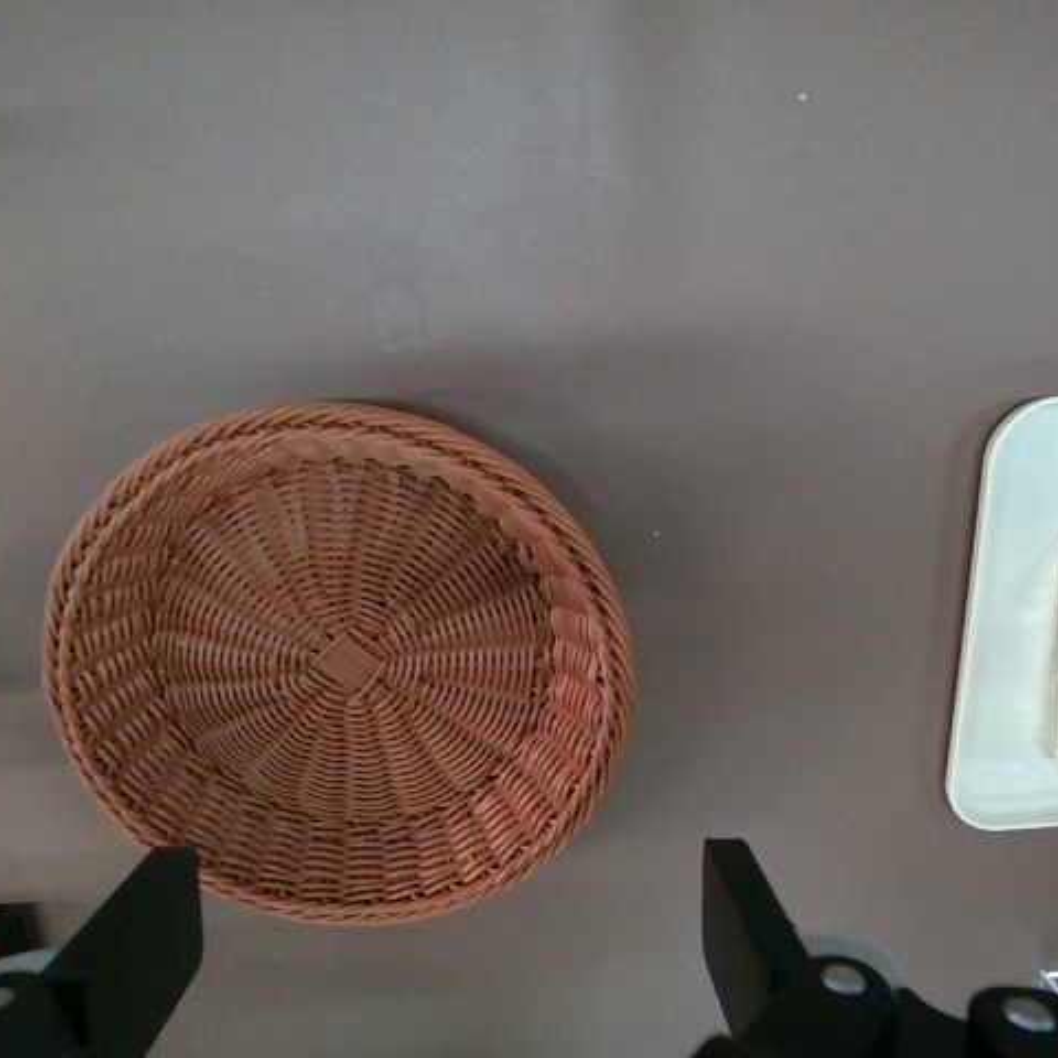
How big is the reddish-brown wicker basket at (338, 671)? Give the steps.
Real size: about 29.4 cm
Opposite edges: (45, 663), (631, 663)
Size in the image = 631 - 45 = 586 px
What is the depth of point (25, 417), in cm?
44.4
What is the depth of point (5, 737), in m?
0.505
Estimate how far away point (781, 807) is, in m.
0.524
